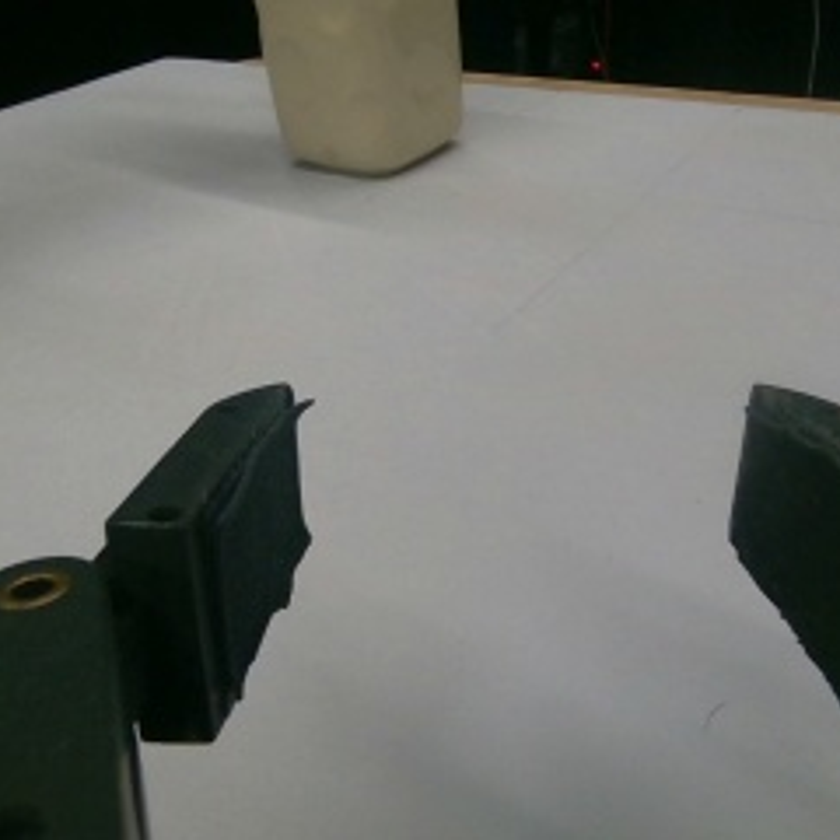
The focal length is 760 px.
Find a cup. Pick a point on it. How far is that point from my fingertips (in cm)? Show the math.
Where the fingertips would meet: pixel (517, 464), depth ~ 11.2 cm
Cup: pixel (362, 78), depth ~ 34.9 cm
Forward = object depth - fingertip depth = 34.9 - 11.2 = 23.7 cm
Right of the fingertips ~ -5.2 cm
Down from the fingertips ~ -16.3 cm
Total distance = sqrt(forward**2 + right**2 + down**2) = sqrt(23.7**2 + (-5.2)**2 + (-16.3)**2) = 29.2 cm
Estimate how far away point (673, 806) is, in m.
0.13
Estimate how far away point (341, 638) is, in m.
0.16
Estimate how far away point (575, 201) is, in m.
0.34
